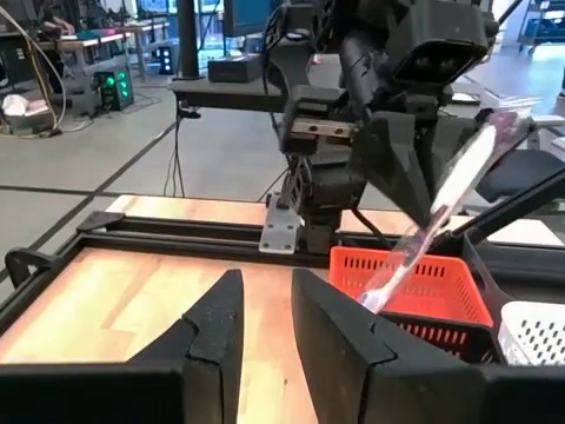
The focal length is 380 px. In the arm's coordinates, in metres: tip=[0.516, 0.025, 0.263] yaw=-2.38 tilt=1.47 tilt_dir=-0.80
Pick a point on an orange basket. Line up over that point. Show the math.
Orange basket: at (439, 295)
Where the gripper would land: below the picture
Error right in the picture ≈ 0.230 m
Error up in the picture ≈ 0.278 m
Picture right, in the arm's axes = (cos(yaw), sin(yaw)) = (cos(-2.38), sin(-2.38)) = (-0.724, -0.690)
Picture up, in the arm's axes = (-sin(yaw), cos(yaw)) = (0.690, -0.724)
Move = error right × picture right + error up × picture up = 0.230 × (-0.724, -0.690) + 0.278 × (0.690, -0.724) = (0.025, -0.360) m
Target = tip + move = (0.516, 0.025) + (0.025, -0.360) = (0.541, -0.335) m
Distance to move = √(0.025² + (-0.360)²) = 0.361 m
Lined up to begin with (within 0.02 m)? 0.361 ≥ 0.02, so no
